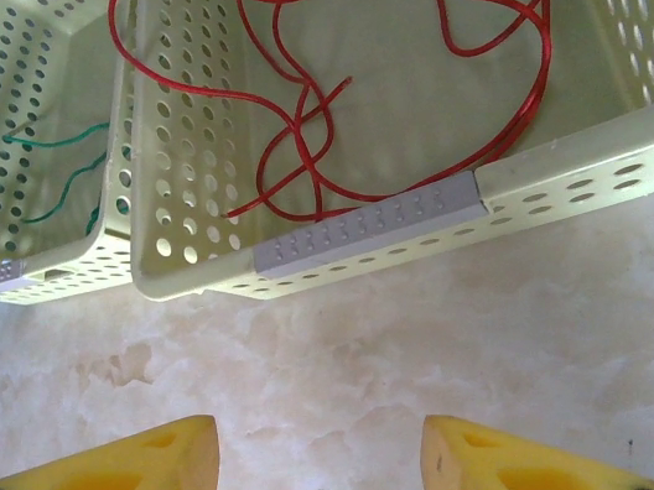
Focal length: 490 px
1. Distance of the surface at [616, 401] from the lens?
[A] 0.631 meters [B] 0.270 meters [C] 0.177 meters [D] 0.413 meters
[C]
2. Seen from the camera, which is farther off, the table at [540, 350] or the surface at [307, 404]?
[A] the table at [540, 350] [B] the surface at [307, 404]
[B]
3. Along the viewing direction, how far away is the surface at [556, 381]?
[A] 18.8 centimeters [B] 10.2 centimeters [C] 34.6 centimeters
[A]
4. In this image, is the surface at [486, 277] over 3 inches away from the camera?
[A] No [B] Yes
[B]
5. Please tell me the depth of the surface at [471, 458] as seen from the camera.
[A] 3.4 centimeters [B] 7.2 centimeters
[B]
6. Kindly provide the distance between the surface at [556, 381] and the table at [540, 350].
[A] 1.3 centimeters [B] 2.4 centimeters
[A]
